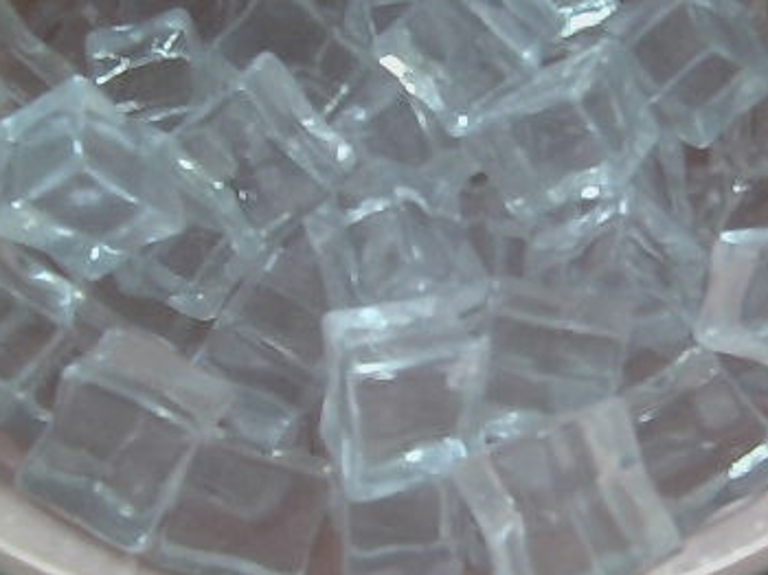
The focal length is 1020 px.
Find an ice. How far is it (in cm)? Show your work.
Pixel: (569, 512)
Edge pixels: (485, 542), (648, 477)
Span in pixels = √((648 - 485)² + (542 - 477)²) = 175 px
Real span ≈ 2.6 cm
Depth = focal length · real span / span in pixels = 1020 · 2.6 / 175 = 15.2 cm
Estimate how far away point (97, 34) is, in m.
0.19
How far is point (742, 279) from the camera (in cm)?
16.2
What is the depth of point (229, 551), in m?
0.16
